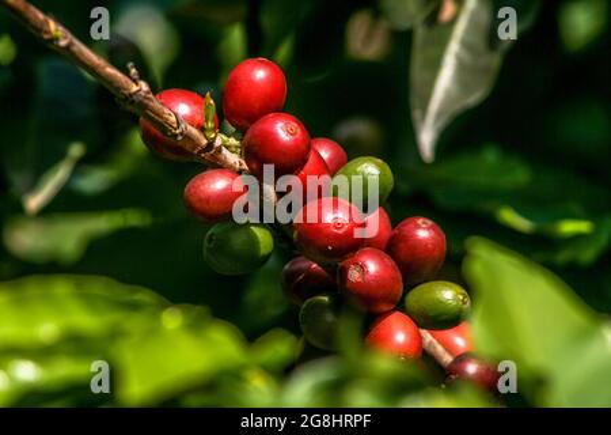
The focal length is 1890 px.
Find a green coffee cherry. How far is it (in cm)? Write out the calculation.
Location: (236, 248)
Endpoints: (204, 252), (273, 244)
Size in pixels = √((273 − 204)² + (252 − 244)²) = 69 px
Real size ≈ 1.5 cm
Distance = focal length × real size ÷ size in pixels = 1890 × 1.5 ÷ 69 = 41.1 cm
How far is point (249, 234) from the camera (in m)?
0.40
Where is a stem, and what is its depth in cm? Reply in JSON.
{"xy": [435, 348], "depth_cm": 41.2}
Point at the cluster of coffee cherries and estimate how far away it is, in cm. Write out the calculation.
Location: (327, 238)
Endpoints: (175, 89), (493, 385)
Size in pixels = √((493 − 175)² + (385 − 89)²) = 434 px
Real size ≈ 9.3 cm
Distance = focal length × real size ÷ size in pixels = 1890 × 9.3 ÷ 434 = 40.5 cm
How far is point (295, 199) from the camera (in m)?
0.41
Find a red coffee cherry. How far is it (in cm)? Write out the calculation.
Location: (186, 112)
Endpoints: (158, 154), (190, 91)
Size in pixels = √((190 − 158)² + (154 − 91)²) = 71 px
Real size ≈ 1.5 cm
Distance = focal length × real size ÷ size in pixels = 1890 × 1.5 ÷ 71 = 39.9 cm
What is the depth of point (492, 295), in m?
0.34
